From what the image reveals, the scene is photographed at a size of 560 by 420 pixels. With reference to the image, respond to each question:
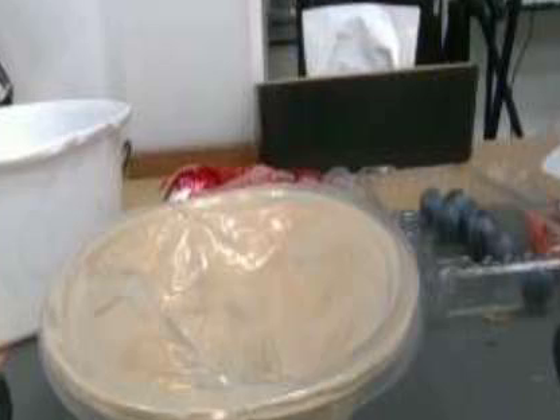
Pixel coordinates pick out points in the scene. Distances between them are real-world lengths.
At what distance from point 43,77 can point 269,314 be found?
1.897 feet

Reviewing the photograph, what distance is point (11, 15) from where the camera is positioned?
0.779 meters

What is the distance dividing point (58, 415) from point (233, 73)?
0.487m

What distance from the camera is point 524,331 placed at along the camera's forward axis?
370 mm

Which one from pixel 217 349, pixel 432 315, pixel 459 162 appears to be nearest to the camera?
pixel 217 349

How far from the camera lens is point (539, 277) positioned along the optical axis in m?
0.385

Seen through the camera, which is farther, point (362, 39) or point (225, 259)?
point (362, 39)

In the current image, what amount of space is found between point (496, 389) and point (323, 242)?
97mm

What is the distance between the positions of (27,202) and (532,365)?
0.279 m

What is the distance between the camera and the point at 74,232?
1.303ft

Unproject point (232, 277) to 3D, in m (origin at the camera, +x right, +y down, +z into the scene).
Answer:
(-0.025, 0.027, 0.336)

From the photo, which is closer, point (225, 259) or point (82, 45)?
point (225, 259)

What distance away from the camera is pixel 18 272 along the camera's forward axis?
0.372 meters

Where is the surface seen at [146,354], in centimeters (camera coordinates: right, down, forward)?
(-5.3, 4.3, 25.1)

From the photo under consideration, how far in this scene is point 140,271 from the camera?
1.034ft

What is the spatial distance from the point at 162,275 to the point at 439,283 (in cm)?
16.4

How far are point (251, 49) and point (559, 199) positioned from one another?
0.395 metres

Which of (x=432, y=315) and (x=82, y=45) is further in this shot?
(x=82, y=45)

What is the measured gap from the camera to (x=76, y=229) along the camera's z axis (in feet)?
1.309

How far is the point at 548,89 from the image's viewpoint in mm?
2839

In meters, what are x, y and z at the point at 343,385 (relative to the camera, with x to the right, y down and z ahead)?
(0.018, 0.038, 0.186)

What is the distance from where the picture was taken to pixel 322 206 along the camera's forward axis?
33.4 centimetres

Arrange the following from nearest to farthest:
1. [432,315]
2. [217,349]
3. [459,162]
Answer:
[217,349] → [432,315] → [459,162]
